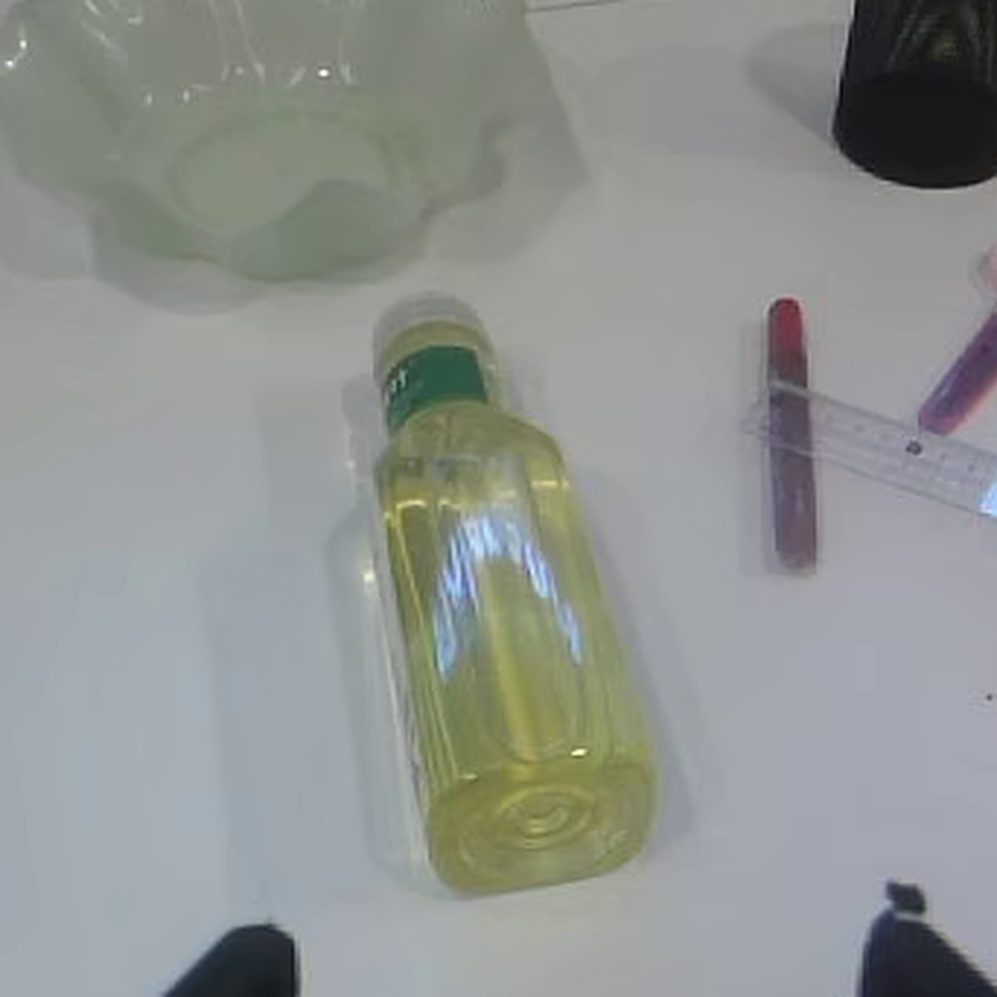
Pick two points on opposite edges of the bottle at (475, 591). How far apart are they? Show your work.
True span ≈ 5.9 cm
Edge pixels: (396, 605), (597, 571)
Apparent span = √((597 − 396)² + (605 − 571)²) = 204 px
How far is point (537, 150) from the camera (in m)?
0.622
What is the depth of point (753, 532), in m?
0.479
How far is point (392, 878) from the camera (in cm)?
39.6
